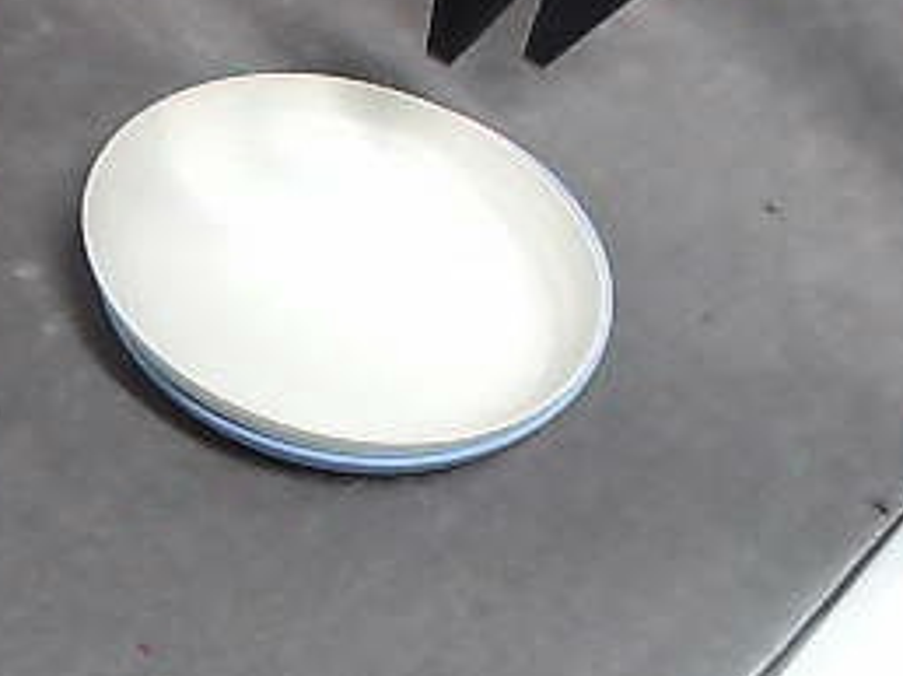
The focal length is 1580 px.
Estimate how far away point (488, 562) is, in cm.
55.9
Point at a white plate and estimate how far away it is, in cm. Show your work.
Pixel: (337, 260)
Endpoints: (92, 264), (607, 264)
Span in pixels = 607 - 92 = 515 px
Actual span ~ 19.9 cm
Depth = focal length * actual span / span in pixels = 1580 * 19.9 / 515 = 61.1 cm
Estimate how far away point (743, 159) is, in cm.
72.6
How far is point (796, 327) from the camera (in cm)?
66.0
